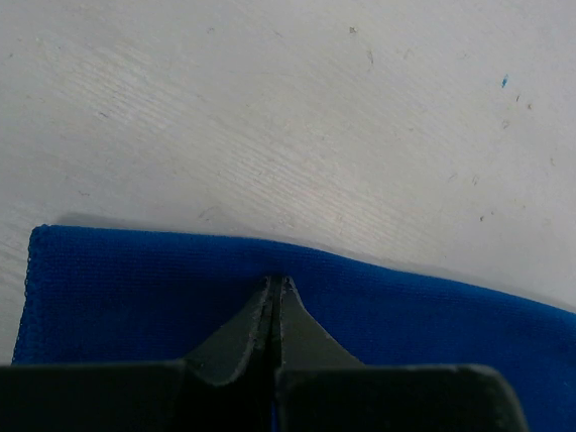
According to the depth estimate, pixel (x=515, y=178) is 182 millimetres from the camera.
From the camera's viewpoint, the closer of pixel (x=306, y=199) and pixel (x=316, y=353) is pixel (x=316, y=353).
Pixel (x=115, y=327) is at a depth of 136 millimetres.
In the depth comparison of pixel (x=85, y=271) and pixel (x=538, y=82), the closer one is pixel (x=85, y=271).
